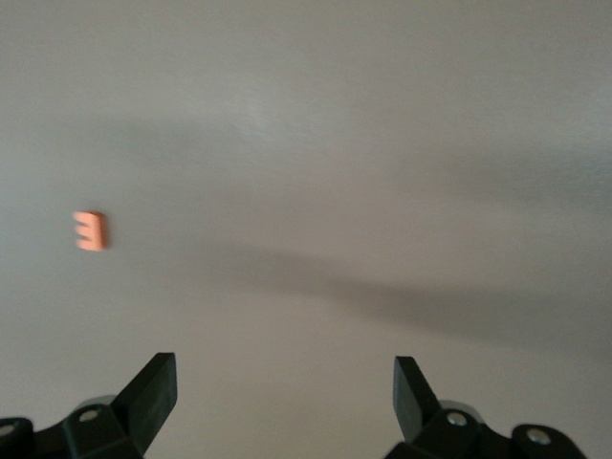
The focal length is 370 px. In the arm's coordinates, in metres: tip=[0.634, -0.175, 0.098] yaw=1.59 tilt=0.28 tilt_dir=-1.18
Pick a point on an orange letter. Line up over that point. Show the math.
Orange letter: at (92, 229)
Spot straight below the gripper: (332, 294)
Offset right in the picture ≈ -0.198 m
Offset up in the picture ≈ 0.044 m
Picture right, in the arm's axes = (cos(yaw), sin(yaw)) = (cos(1.59), sin(1.59)) = (-0.019, 1.000)
Picture up, in the arm's axes = (-sin(yaw), cos(yaw)) = (-1.000, -0.019)
Move = offset right × picture right + offset up × picture up = -0.198 × (-0.019, 1.000) + 0.044 × (-1.000, -0.019) = (-0.040, -0.199) m
Target = tip + move = (0.634, -0.175) + (-0.040, -0.199) = (0.594, -0.374) m
Distance to move = √((-0.040)² + (-0.199)²) = 0.203 m
Lined up already (within 0.02 m)? 0.203 ≥ 0.02, so no
